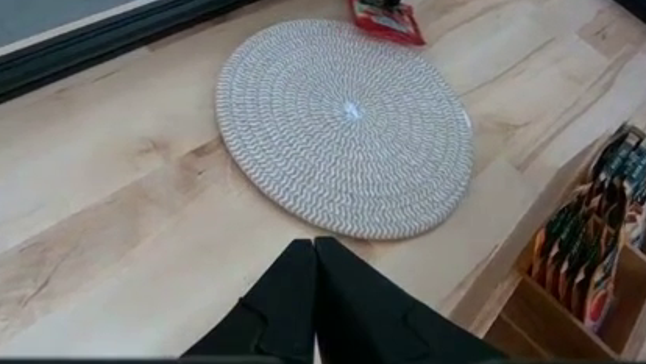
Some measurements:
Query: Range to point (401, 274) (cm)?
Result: 32.7 cm
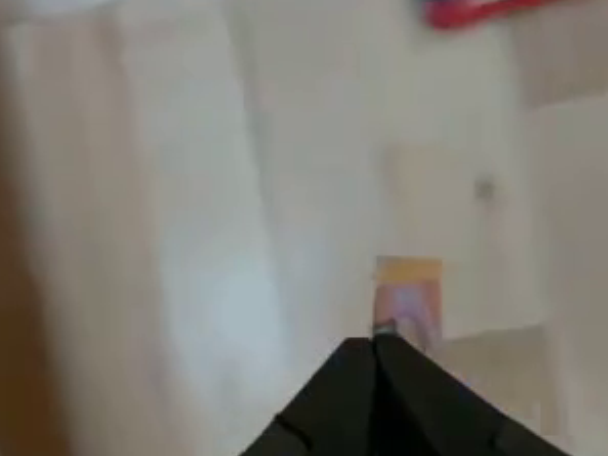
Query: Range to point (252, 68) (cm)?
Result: 24.4 cm
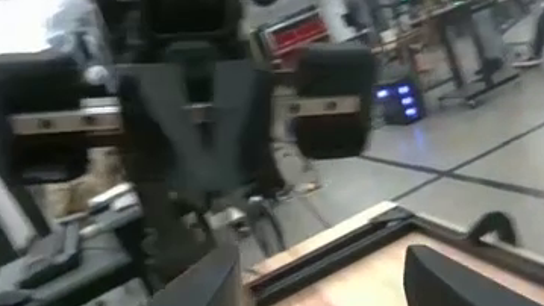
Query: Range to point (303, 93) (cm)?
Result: 26.1 cm
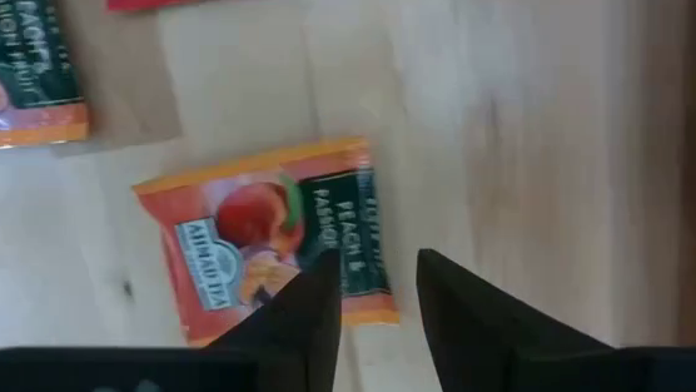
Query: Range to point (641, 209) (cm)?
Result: 13.0 cm
